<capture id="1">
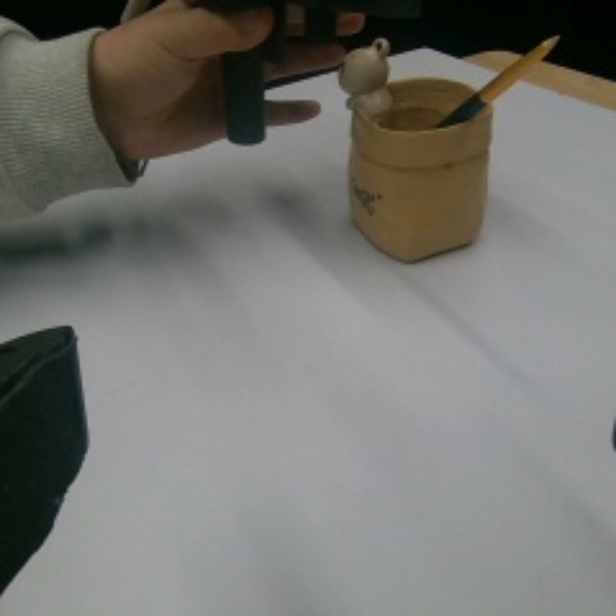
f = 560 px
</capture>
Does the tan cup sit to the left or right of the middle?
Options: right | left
right
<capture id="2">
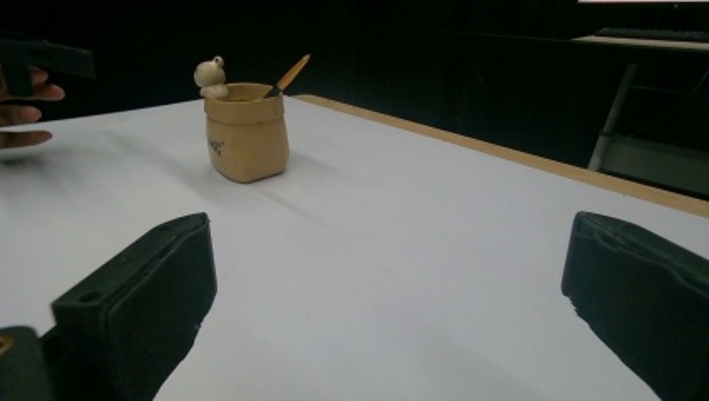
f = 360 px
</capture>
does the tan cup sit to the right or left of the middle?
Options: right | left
left
